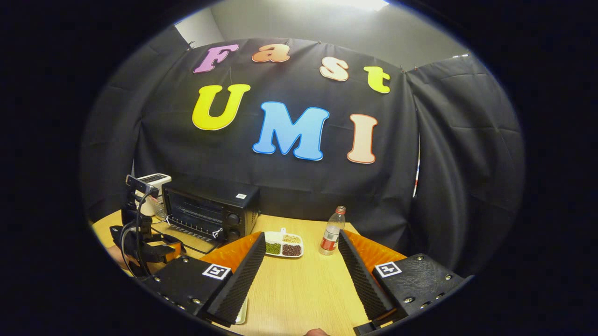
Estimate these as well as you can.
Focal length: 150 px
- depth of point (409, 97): 27.4 inches
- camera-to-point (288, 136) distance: 26.2 inches
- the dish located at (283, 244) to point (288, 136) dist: 20.1 inches
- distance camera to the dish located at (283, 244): 18.3 inches
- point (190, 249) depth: 11.9 inches
